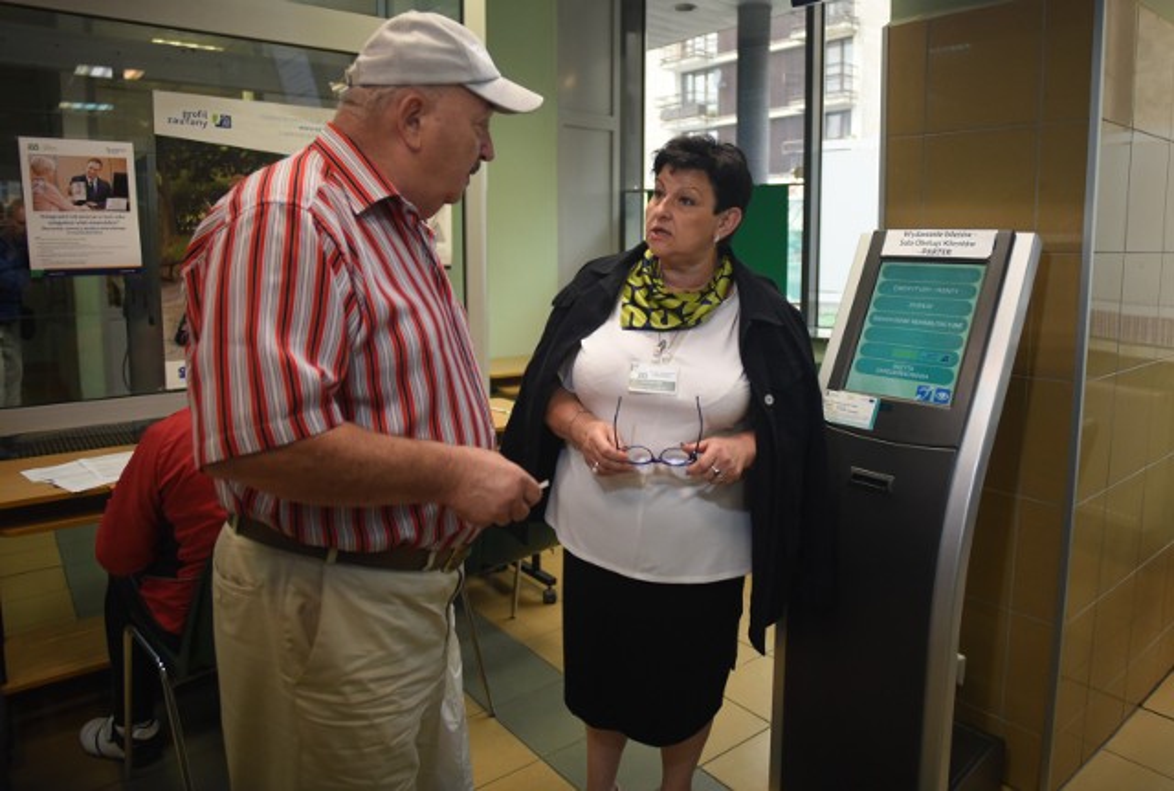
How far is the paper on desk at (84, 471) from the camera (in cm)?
244.1
